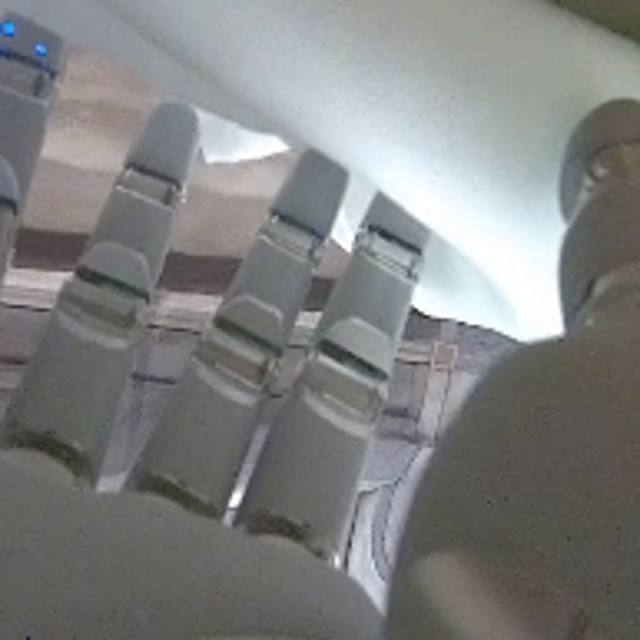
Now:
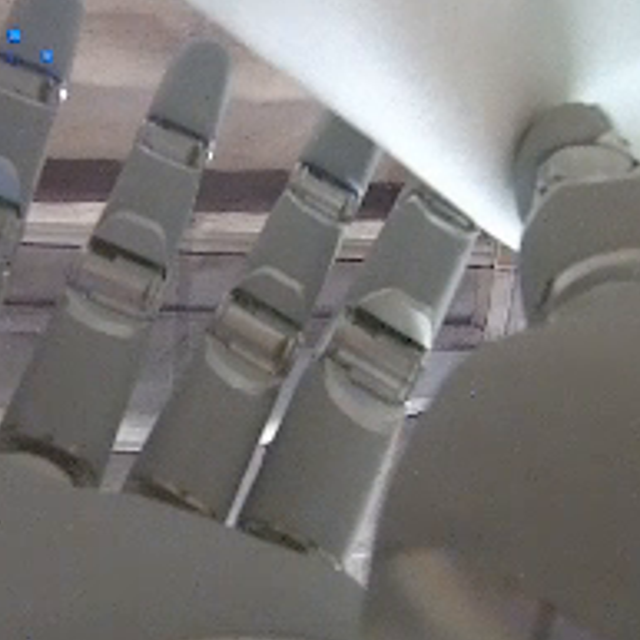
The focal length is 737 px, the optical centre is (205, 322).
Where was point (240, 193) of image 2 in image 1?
[200, 274]
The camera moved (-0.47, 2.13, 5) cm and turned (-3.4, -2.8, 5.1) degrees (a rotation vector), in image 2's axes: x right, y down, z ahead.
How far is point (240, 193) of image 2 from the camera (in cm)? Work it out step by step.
Same point in image 1: (200, 274)
Lens distortion: small, but non-square pixels can throw off triangulation
Depth ≈ 65.0 cm
